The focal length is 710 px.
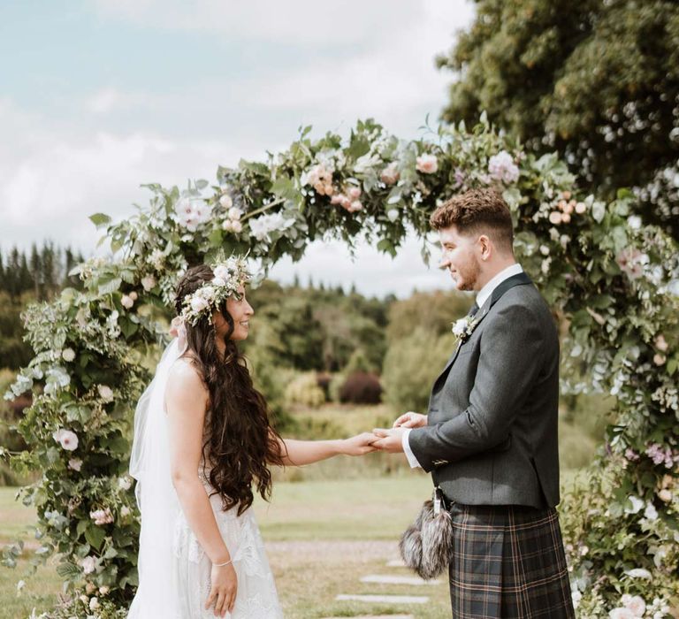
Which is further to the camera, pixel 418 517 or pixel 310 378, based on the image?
pixel 310 378

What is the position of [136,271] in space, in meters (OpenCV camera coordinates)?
(-1.02, -0.19, 3.57)

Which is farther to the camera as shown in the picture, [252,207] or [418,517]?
[252,207]

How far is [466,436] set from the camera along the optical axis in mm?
2361

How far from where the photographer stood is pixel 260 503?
30.5 feet

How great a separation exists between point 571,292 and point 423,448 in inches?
75.6

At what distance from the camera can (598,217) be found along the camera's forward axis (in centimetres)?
380

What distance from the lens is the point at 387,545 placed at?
7695 mm

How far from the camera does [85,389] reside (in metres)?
3.55

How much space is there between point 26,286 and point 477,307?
3311 mm

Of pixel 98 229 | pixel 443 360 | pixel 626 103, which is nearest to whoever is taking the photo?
pixel 98 229

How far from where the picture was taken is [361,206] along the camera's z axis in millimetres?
3717

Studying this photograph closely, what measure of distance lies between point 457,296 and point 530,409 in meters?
12.4

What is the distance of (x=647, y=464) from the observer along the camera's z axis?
13.1 feet

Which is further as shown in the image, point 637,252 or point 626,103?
point 626,103

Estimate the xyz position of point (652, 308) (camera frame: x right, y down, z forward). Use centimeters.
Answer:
(170, -1, 385)

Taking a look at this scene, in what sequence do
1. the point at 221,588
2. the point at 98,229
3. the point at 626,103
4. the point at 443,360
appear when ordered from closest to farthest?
1. the point at 221,588
2. the point at 98,229
3. the point at 626,103
4. the point at 443,360

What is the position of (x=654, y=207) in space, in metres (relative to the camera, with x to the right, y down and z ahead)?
(3.85, -1.25, 8.65)

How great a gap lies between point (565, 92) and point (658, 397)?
15.3 ft

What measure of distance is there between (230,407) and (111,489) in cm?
141

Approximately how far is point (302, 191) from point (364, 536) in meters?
5.49

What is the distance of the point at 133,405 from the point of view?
3693mm

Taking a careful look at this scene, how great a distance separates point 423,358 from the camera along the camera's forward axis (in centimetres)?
1345
